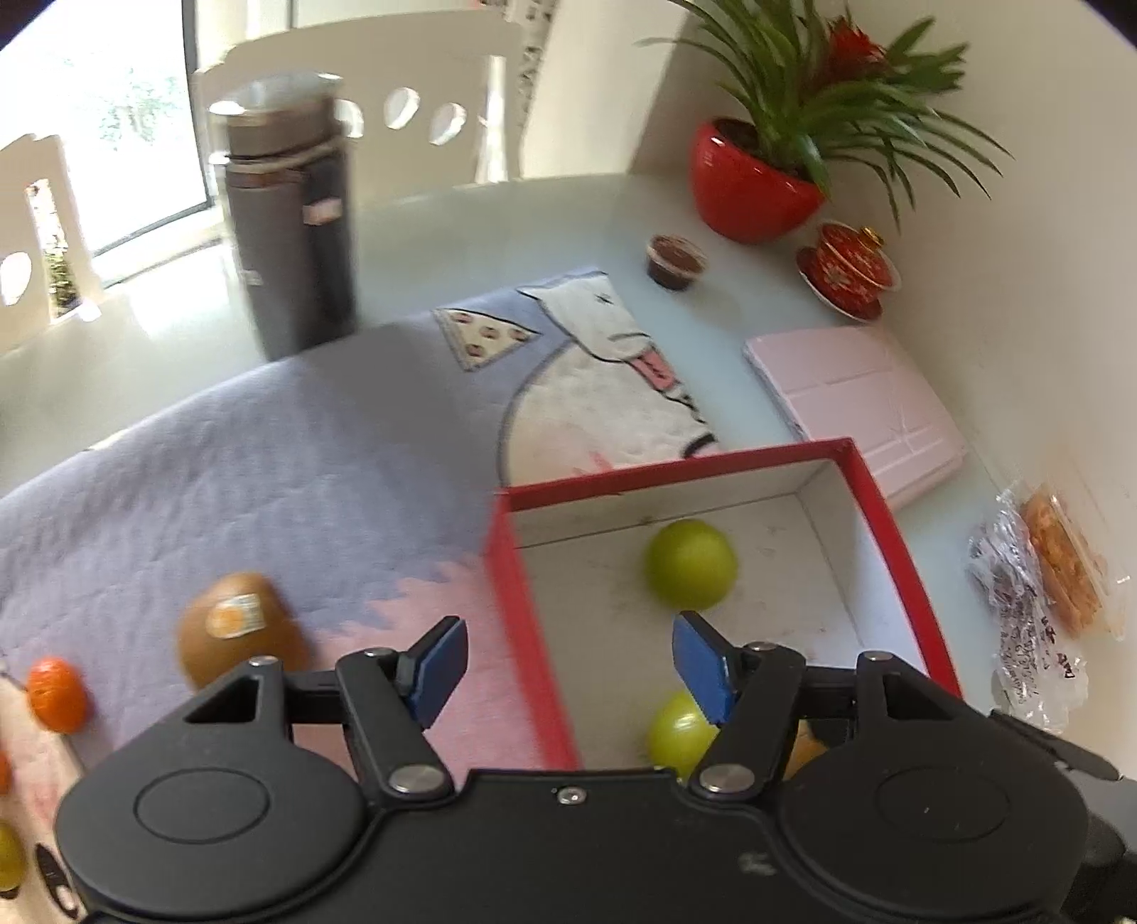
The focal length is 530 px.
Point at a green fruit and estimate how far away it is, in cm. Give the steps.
Position in the image: (693, 563)
Endpoints: (651, 543), (730, 588)
Span in pixels = sqrt((730 - 651)^2 + (588 - 543)^2) = 91 px
Actual span ≈ 4.9 cm
Distance from the camera = focal length * actual span / span in pixels = 530 * 4.9 / 91 = 28.5 cm
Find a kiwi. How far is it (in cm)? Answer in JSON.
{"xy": [239, 620], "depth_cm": 18.8}
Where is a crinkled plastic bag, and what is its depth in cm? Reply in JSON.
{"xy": [1008, 572], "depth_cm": 33.3}
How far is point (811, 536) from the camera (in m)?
0.331
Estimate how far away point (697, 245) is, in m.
0.502
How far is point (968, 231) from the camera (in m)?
0.389
